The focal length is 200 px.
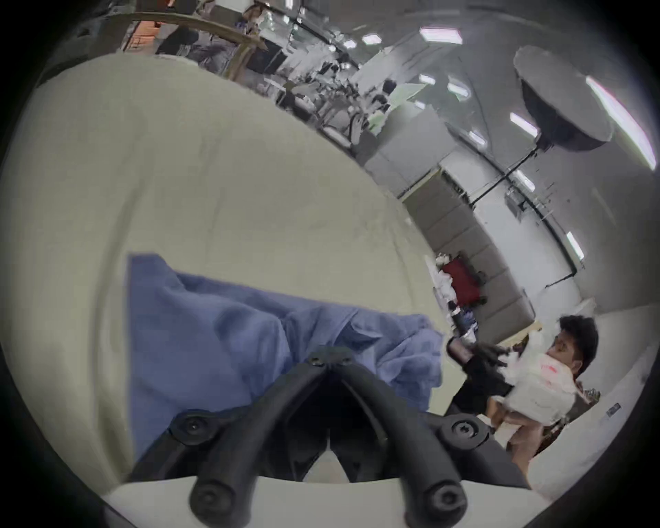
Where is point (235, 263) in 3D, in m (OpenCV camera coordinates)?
(-0.092, -0.001, 0.175)

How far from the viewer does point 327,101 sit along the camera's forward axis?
107.98 inches

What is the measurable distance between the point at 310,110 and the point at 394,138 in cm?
150.4

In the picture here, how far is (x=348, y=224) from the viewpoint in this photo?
0.414 m

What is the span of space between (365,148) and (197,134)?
11.635ft

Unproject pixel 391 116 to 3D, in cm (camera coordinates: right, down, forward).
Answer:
(112.4, -273.5, 282.2)

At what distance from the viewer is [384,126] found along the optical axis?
2885mm

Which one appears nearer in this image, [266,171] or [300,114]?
[266,171]

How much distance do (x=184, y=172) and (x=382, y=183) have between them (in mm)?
3534

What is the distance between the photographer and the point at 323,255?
0.934 feet

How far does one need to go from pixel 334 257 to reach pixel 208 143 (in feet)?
0.904

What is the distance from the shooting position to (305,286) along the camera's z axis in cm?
22.6

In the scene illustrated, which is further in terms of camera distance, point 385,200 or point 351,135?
point 351,135

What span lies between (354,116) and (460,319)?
2.940 metres

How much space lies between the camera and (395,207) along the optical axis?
0.966m

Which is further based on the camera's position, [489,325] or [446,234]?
[446,234]

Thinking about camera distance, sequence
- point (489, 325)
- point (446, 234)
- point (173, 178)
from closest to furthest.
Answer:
point (173, 178)
point (489, 325)
point (446, 234)

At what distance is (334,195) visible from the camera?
448 millimetres

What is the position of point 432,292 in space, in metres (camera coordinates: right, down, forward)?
(0.359, 0.098, 0.629)

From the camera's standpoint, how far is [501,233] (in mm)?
4942

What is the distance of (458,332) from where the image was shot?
25.51 inches

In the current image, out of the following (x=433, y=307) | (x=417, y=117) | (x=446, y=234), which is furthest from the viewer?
(x=417, y=117)

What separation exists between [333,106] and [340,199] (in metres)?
3.487
